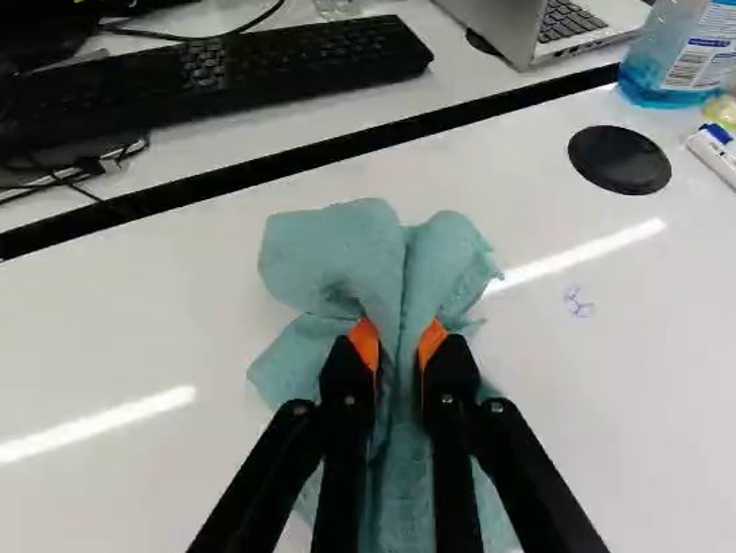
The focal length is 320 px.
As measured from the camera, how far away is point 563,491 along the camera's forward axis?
90mm

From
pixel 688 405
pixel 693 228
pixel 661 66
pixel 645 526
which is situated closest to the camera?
pixel 645 526

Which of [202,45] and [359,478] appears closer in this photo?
[359,478]

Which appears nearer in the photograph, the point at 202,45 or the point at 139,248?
the point at 139,248

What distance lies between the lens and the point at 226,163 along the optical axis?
30.1cm

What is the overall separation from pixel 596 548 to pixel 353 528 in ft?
0.207

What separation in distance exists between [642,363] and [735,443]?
6.3 centimetres

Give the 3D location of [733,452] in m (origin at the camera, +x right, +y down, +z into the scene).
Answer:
(0.213, 0.103, 0.163)

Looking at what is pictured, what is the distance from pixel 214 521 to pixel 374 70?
365 mm

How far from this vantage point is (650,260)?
22.4 centimetres

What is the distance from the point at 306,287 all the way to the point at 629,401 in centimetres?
20.4

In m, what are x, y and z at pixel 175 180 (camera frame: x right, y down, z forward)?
(-0.167, -0.084, 0.295)

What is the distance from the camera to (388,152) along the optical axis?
30.0 centimetres

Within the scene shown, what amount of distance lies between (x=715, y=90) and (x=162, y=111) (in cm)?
53.5

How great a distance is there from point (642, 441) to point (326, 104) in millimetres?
377

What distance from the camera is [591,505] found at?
0.161 m

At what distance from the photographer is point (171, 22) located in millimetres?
437

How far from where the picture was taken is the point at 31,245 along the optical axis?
0.946ft

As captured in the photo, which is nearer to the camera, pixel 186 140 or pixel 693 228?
pixel 693 228

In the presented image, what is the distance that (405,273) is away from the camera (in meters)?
0.153

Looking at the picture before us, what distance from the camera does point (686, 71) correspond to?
262mm

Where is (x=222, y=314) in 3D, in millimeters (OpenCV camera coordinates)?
(-101, 26, 235)

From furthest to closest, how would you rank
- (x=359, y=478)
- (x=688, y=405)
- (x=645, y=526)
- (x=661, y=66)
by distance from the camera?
(x=661, y=66), (x=688, y=405), (x=645, y=526), (x=359, y=478)
